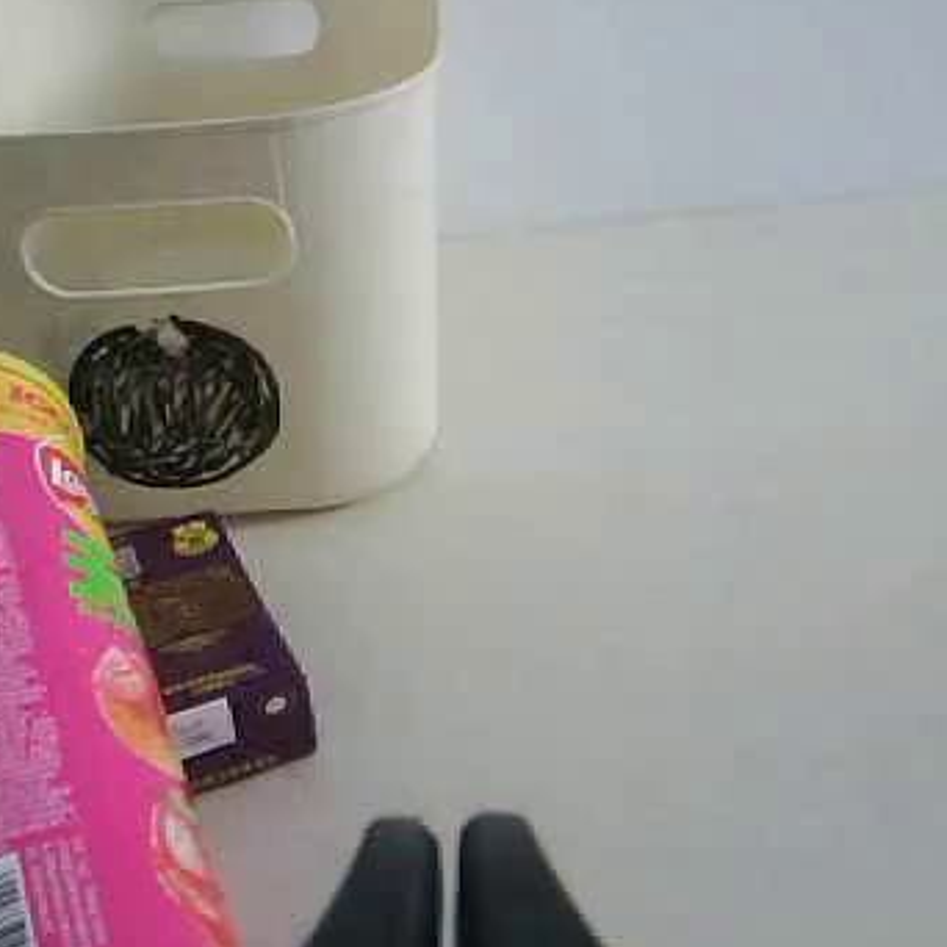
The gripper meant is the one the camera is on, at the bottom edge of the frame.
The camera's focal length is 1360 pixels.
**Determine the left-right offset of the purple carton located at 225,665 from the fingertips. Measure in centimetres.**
6.1 centimetres to the left

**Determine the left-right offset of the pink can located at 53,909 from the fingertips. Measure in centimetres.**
7.1 centimetres to the left

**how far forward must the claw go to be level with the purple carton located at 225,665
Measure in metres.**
0.235 metres

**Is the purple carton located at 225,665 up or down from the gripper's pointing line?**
down

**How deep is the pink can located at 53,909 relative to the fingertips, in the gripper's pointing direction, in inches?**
4.2 inches

